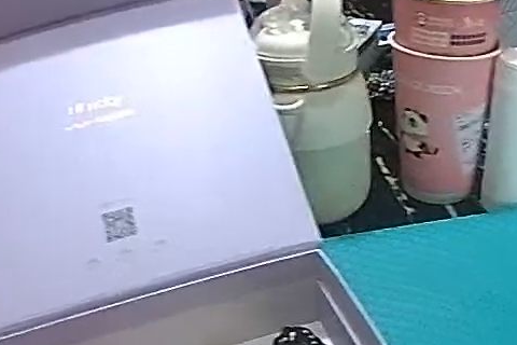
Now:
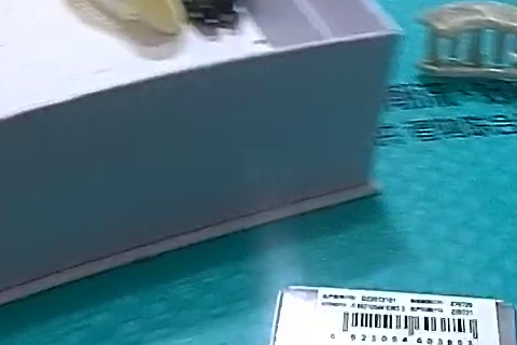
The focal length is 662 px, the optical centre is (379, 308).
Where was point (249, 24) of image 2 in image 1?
out of view
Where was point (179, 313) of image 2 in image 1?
out of view
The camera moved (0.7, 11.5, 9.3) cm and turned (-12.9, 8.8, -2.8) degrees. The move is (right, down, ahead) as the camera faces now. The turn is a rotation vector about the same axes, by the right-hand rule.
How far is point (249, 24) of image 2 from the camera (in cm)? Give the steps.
Same point in image 1: out of view, so can't triangulate
Estimated depth ≈ 24.8 cm
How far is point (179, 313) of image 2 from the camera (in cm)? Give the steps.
Same point in image 1: out of view, so can't triangulate
Estimated depth ≈ 16.9 cm
